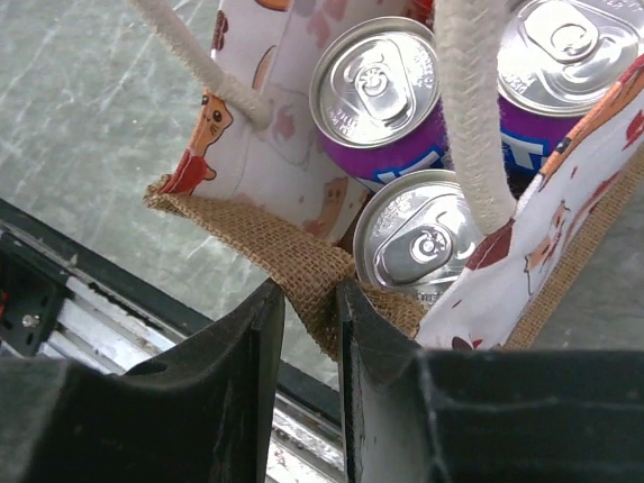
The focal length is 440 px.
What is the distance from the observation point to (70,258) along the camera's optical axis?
392 mm

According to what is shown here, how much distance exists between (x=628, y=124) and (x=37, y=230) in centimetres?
45.9

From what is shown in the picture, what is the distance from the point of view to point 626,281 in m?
0.219

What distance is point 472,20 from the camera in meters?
0.061

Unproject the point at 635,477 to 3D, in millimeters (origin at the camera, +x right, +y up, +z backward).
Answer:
(21, -16, -29)

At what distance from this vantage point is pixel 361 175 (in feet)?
0.569

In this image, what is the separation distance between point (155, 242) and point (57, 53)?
9.94 inches

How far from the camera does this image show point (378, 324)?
10.2 cm

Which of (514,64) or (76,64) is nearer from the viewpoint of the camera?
(514,64)

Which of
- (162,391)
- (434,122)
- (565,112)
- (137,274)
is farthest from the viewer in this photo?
(137,274)

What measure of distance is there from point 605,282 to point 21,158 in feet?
1.666

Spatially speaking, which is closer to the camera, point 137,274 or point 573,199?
point 573,199

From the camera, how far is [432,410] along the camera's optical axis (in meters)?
0.035

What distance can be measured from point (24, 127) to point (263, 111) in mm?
403

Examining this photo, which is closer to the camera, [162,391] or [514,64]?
[162,391]

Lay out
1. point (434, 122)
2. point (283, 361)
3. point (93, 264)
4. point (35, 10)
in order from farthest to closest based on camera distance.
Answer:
point (35, 10), point (93, 264), point (283, 361), point (434, 122)

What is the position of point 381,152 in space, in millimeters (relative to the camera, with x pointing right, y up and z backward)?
(22, 33, -162)

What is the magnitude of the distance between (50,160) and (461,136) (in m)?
0.450

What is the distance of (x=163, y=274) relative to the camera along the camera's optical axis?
0.344m

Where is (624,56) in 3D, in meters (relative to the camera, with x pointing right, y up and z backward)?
(0.093, 0.057, -0.132)

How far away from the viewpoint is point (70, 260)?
392mm

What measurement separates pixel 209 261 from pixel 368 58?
207 millimetres

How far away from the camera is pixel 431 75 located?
156 millimetres
